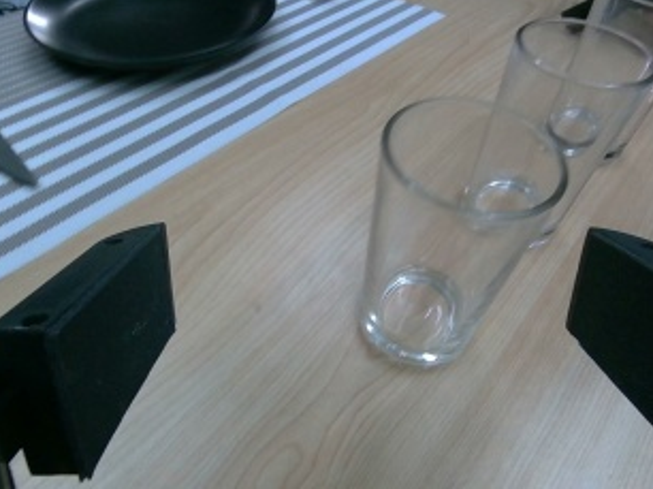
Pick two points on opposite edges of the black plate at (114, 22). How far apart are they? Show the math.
Real size ≈ 19.5 cm
Opposite edges: (26, 23), (263, 23)
Size in the image = 263 − 26 = 237 px
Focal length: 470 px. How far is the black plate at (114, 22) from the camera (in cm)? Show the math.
Depth = focal length × real size / size in the image = 470 × 19.5 / 237 = 38.7 cm
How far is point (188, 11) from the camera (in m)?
0.444
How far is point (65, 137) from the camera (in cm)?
32.4
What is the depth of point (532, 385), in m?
0.219
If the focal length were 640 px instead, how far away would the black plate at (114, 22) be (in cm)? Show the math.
Depth = focal length × real size / size in the image = 640 × 19.5 / 237 = 52.7 cm
